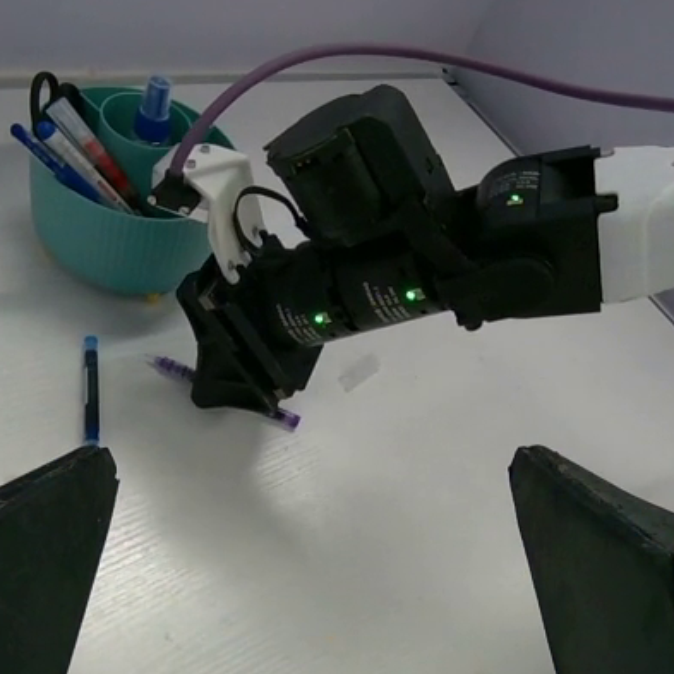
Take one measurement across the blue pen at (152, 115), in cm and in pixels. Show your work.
Real size ≈ 4.1 cm
Edges: (152, 78), (152, 143)
Size in the image = 143 - 78 = 65 px
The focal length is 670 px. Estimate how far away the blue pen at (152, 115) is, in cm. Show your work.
Distance from the camera = focal length · real size / size in the image = 670 · 4.1 / 65 = 42.3 cm
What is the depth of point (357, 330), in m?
0.384
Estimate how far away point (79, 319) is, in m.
0.486
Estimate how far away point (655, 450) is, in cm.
64.0
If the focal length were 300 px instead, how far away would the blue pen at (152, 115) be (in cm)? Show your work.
Distance from the camera = focal length · real size / size in the image = 300 · 4.1 / 65 = 18.9 cm
